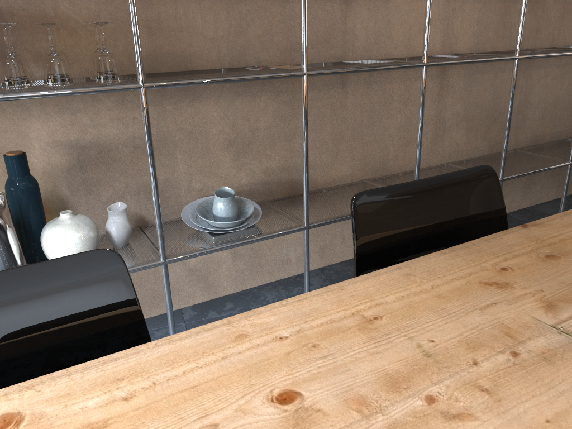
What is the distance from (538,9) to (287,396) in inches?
114

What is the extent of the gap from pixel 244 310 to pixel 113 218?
28.0 inches

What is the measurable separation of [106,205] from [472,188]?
133cm

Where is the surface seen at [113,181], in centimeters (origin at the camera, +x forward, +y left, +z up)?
(186, 65, 12)

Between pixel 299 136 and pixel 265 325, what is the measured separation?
5.15ft

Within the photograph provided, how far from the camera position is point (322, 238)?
2.46 meters

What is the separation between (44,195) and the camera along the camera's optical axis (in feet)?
5.77

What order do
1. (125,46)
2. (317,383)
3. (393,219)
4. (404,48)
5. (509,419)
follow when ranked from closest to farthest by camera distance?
1. (509,419)
2. (317,383)
3. (393,219)
4. (125,46)
5. (404,48)

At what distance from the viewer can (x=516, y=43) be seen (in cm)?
221

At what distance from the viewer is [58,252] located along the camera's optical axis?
4.99 ft

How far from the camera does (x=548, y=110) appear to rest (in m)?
3.06

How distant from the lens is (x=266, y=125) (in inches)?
83.4

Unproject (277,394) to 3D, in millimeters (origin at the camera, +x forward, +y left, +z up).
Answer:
(593, 10, -217)

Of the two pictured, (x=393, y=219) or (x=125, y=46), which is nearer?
(x=393, y=219)

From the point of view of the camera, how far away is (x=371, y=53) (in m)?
2.28

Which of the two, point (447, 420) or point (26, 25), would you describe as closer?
point (447, 420)

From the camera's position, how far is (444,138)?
8.78 ft

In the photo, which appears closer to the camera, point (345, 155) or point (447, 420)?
point (447, 420)

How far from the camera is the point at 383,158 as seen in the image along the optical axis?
2501 millimetres

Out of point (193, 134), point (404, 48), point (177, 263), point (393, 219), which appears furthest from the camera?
point (404, 48)

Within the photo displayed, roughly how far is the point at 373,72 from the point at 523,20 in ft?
2.22

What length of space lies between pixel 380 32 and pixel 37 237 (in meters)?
1.67

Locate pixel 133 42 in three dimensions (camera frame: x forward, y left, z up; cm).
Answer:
(141, 43, 49)
